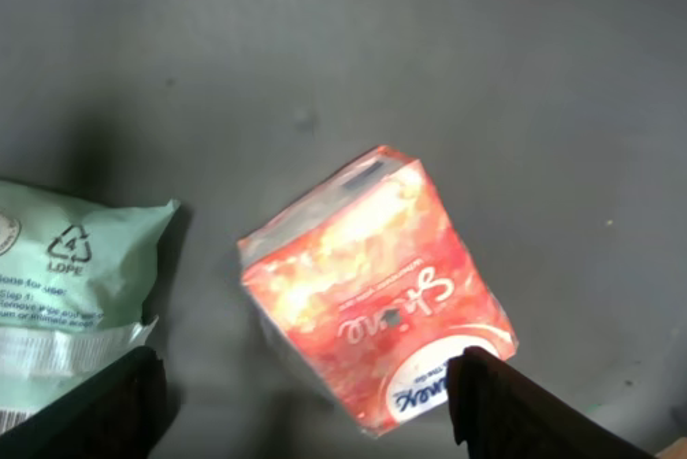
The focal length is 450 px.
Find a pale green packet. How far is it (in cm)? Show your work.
Pixel: (0, 252)
Edge pixels: (0, 323), (24, 187)
Span in the image = √((24 − 0)² + (323 − 187)²) = 138 px
Actual span ≈ 3.2 cm
Depth = focal length × actual span ÷ span in the image = 450 × 3.2 ÷ 138 = 10.4 cm
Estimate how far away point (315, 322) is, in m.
0.104
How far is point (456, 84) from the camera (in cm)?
12.8
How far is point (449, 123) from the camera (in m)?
0.132
